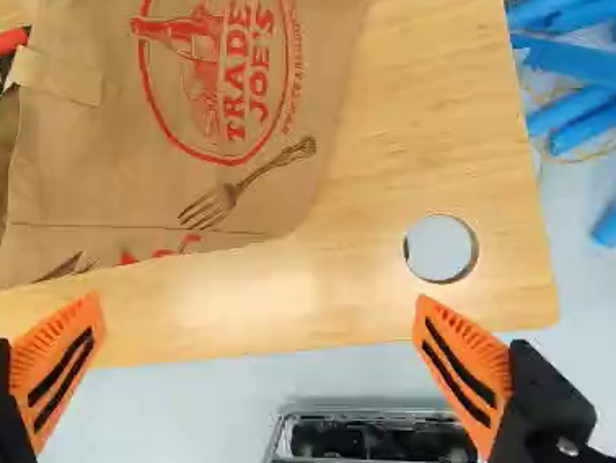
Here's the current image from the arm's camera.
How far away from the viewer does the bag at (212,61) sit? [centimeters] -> 30.3 centimeters
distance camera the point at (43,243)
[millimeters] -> 209 millimeters
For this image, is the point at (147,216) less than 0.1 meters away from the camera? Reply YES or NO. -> NO
